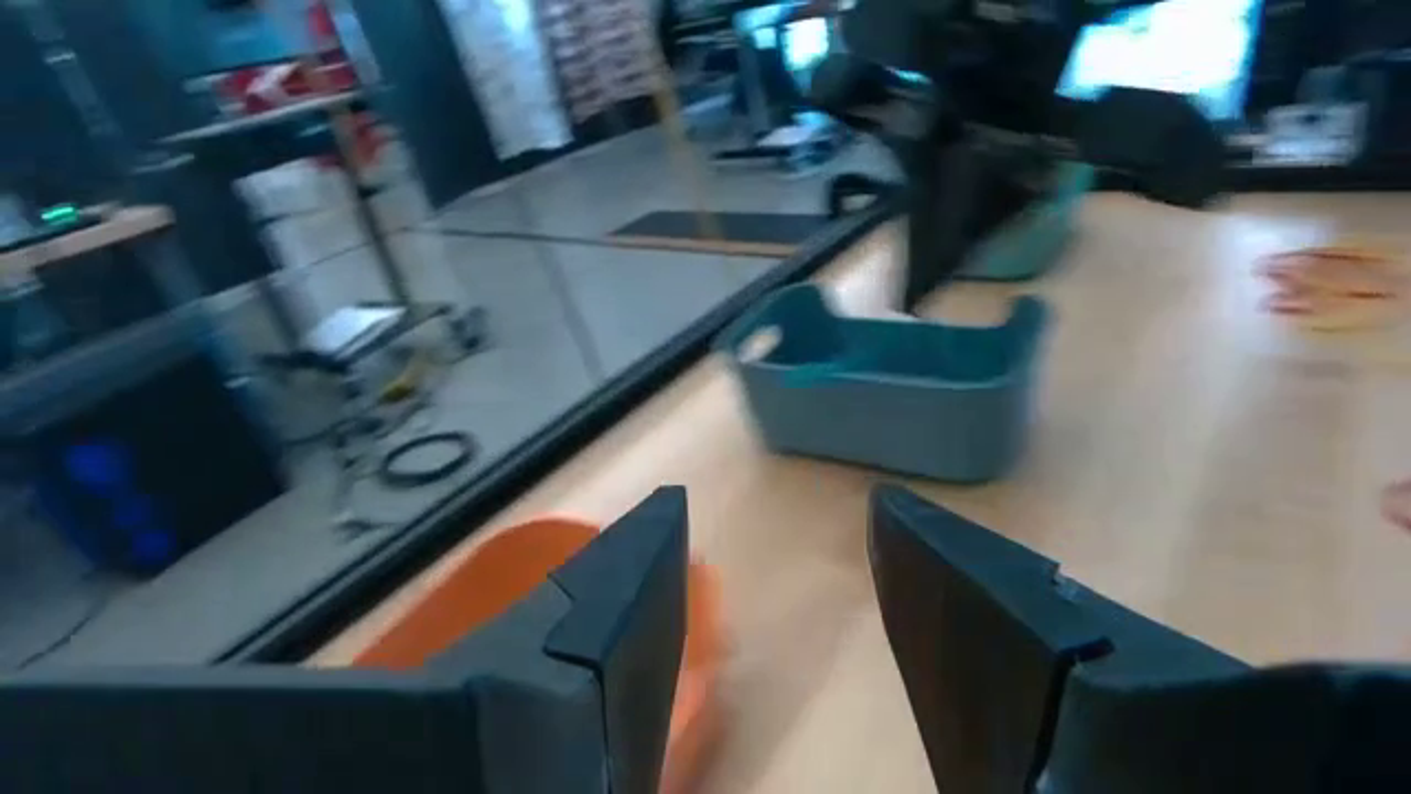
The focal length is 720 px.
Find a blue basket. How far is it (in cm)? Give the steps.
Pixel: (898, 395)
Opposite edges: (739, 375), (1032, 392)
Apparent size = sqrt((1032 - 739)^2 + (392 - 375)^2) = 293 px
True size ≈ 13.4 cm
Distance from the camera = focal length * true size / apparent size = 720 * 13.4 / 293 = 32.9 cm
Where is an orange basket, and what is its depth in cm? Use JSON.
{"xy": [508, 565], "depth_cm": 27.2}
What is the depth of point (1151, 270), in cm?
48.3
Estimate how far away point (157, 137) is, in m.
2.262
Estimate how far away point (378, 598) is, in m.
0.344
